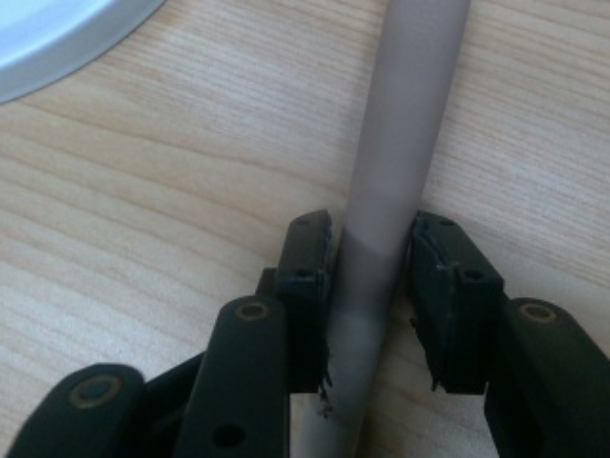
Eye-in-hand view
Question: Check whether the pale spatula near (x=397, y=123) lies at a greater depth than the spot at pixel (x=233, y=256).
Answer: nope

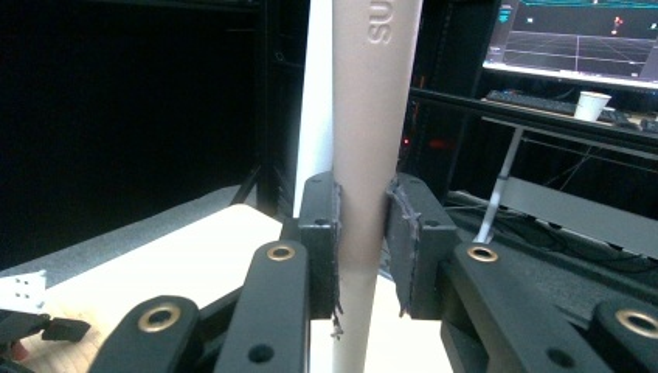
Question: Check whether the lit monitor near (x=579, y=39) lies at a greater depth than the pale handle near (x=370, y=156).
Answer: yep

